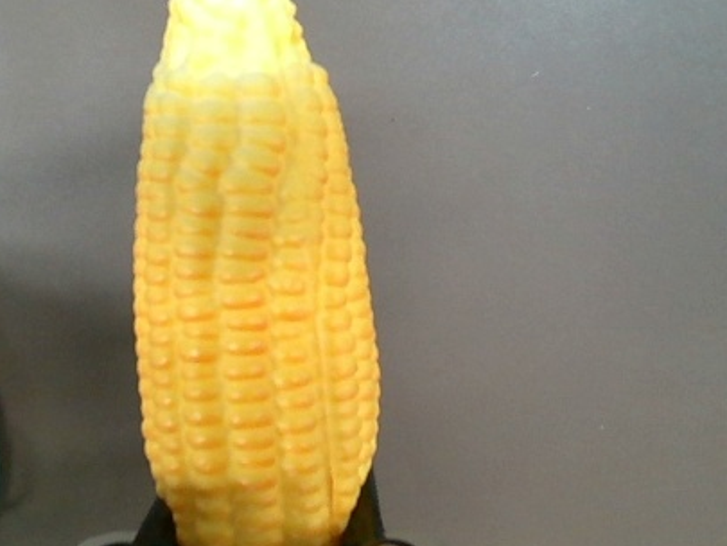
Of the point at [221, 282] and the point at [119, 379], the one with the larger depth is the point at [119, 379].
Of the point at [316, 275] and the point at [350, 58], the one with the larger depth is the point at [350, 58].
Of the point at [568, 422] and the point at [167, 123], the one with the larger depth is the point at [568, 422].
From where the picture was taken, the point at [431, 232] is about 40.1 centimeters away.
